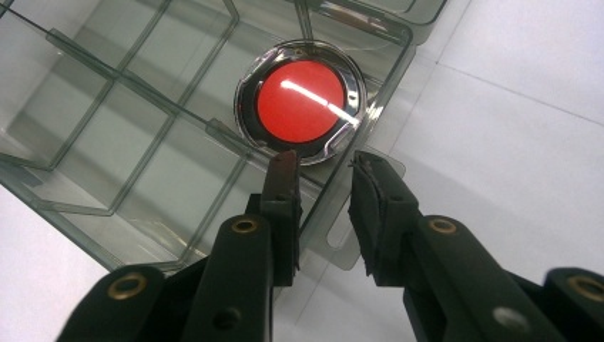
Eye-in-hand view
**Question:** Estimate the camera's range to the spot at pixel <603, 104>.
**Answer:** 5.2 inches

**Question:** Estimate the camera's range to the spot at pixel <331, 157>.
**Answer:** 4.7 inches

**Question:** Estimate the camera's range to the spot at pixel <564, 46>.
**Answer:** 5.5 inches

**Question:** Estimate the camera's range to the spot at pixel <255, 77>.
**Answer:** 5.7 inches

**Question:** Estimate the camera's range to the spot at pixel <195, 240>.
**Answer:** 5.8 inches

